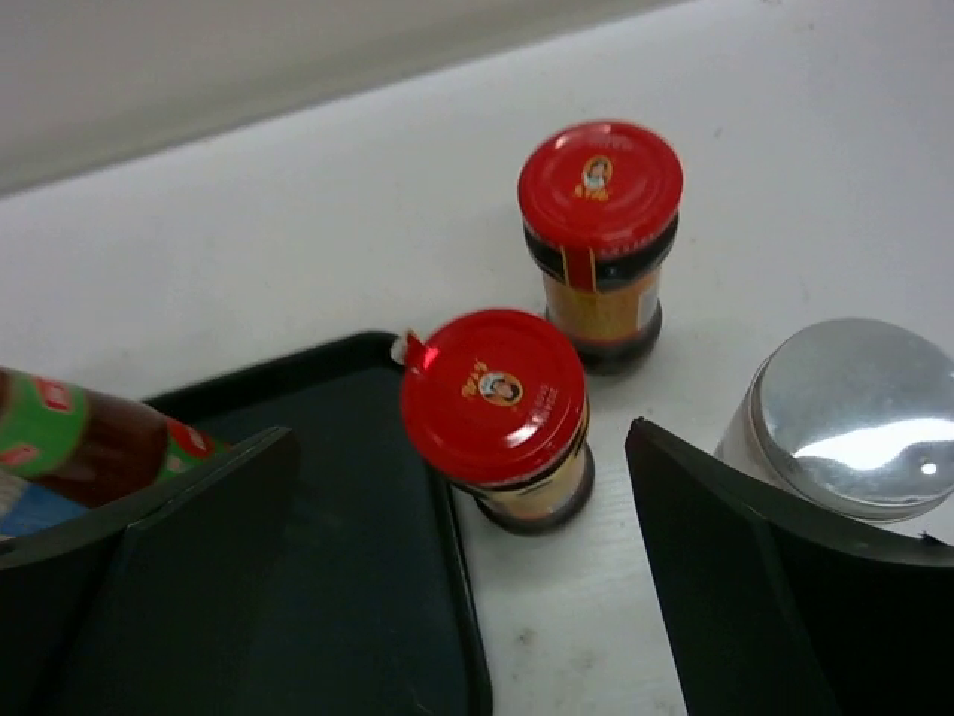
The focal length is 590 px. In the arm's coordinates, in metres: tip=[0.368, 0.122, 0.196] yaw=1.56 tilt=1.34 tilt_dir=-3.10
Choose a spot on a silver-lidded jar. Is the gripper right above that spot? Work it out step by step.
Silver-lidded jar: at (842, 421)
Where the gripper would land: (500, 491)
Error right in the picture ≈ 0.103 m
Error up in the picture ≈ 0.008 m
Picture right, in the arm's axes = (cos(yaw), sin(yaw)) = (cos(1.56), sin(1.56)) = (0.011, 1.000)
Picture up, in the arm's axes = (-sin(yaw), cos(yaw)) = (-1.000, 0.011)
Move = error right * picture right + error up * picture up = 0.103 * (0.011, 1.000) + 0.008 * (-1.000, 0.011) = (-0.007, 0.103) m
New position = tip + move = (0.368, 0.122) + (-0.007, 0.103) = (0.361, 0.225) m
Distance to move = sqrt((-0.007)^2 + 0.103^2) = 0.103 m
Lined up (within 0.02 m)? 0.103 >= 0.02, so no
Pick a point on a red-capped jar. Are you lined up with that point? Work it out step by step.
Red-capped jar: at (601, 185)
Where the gripper would land: (500, 491)
Error right in the picture ≈ 0.045 m
Error up in the picture ≈ 0.117 m
Picture right, in the arm's axes = (cos(yaw), sin(yaw)) = (cos(1.56), sin(1.56)) = (0.011, 1.000)
Picture up, in the arm's axes = (-sin(yaw), cos(yaw)) = (-1.000, 0.011)
Move = error right * picture right + error up * picture up = 0.045 * (0.011, 1.000) + 0.117 * (-1.000, 0.011) = (-0.117, 0.046) m
New position = tip + move = (0.368, 0.122) + (-0.117, 0.046) = (0.251, 0.168) m
Distance to move = sqrt((-0.117)^2 + 0.046^2) = 0.126 m
Lined up (within 0.02 m)? 0.126 >= 0.02, so no
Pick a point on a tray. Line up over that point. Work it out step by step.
Tray: at (368, 633)
Where the gripper would land: (500, 491)
Error right in the picture ≈ -0.096 m
Error up in the picture ≈ -0.039 m
Picture right, in the arm's axes = (cos(yaw), sin(yaw)) = (cos(1.56), sin(1.56)) = (0.011, 1.000)
Picture up, in the arm's axes = (-sin(yaw), cos(yaw)) = (-1.000, 0.011)
Move = error right * picture right + error up * picture up = -0.096 * (0.011, 1.000) + (-0.039) * (-1.000, 0.011) = (0.038, -0.096) m
New position = tip + move = (0.368, 0.122) + (0.038, -0.096) = (0.406, 0.026) m
Distance to move = sqrt(0.038^2 + (-0.096)^2) = 0.103 m
Lined up to begin with (within 0.02 m)? 0.103 >= 0.02, so no
